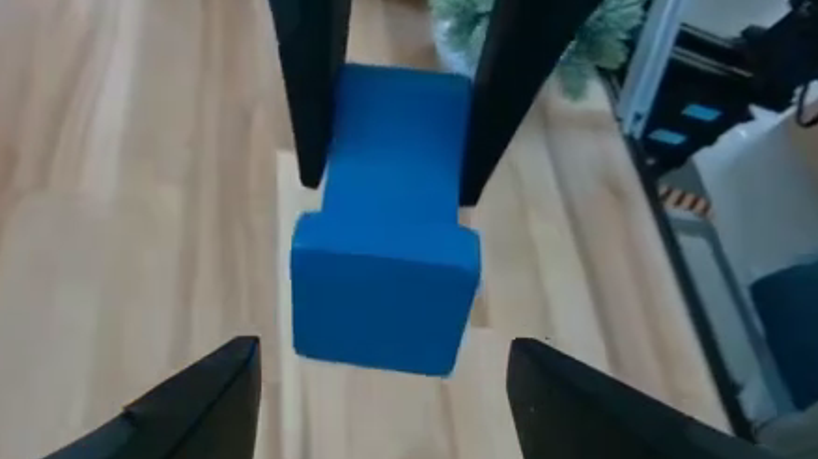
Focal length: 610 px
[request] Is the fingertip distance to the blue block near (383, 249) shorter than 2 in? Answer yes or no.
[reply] yes
